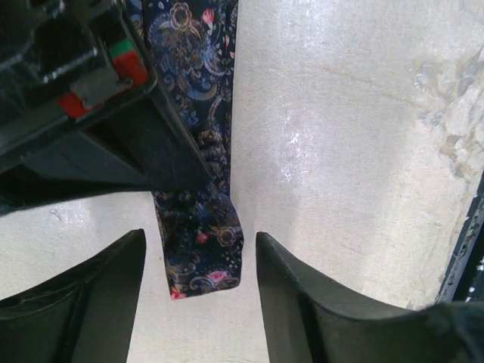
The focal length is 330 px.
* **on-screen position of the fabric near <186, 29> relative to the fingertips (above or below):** above
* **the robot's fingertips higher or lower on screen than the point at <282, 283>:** higher
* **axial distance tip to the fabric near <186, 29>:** 5cm
